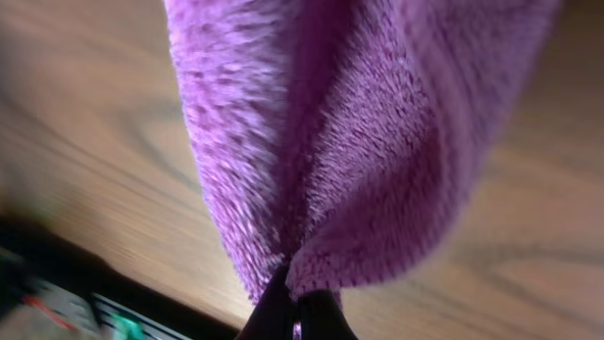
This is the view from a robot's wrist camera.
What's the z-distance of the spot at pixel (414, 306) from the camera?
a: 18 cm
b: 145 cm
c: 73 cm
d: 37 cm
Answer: a
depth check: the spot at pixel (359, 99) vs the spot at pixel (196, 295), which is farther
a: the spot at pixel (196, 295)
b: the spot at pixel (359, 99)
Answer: a
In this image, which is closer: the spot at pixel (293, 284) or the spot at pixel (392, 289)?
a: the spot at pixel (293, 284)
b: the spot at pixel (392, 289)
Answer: a
